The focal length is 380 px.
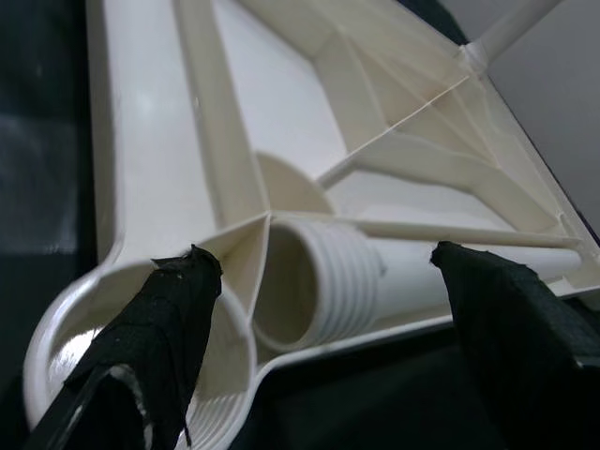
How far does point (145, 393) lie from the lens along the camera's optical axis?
61 millimetres

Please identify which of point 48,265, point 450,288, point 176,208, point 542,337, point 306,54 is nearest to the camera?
point 542,337

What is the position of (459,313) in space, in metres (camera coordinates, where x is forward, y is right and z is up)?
(0.087, 0.036, -0.020)

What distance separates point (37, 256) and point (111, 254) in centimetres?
2.4

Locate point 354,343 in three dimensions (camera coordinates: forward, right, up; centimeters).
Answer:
(15.5, 2.0, -4.8)

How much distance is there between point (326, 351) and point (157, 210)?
86 mm

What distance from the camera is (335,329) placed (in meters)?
0.135

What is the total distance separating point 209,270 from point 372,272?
0.229 ft

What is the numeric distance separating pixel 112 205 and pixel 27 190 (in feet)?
0.095

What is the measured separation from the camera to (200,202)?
0.540ft

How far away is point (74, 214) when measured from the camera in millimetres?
145

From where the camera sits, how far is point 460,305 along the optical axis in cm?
8.8

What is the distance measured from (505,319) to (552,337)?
1.1cm

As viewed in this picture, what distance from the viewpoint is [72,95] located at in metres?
0.168

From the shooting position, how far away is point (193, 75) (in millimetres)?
199

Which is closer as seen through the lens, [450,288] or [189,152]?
[450,288]

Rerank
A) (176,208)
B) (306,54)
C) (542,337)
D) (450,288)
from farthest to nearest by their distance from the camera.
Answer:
(306,54) > (176,208) > (450,288) > (542,337)

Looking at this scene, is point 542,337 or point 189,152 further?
point 189,152

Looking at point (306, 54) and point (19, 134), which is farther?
point (306, 54)

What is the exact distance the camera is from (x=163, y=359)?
0.065 meters

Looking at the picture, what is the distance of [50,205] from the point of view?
0.459 ft

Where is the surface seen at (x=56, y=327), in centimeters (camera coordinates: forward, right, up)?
(10.7, -7.0, -2.9)

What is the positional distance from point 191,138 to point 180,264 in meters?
0.111
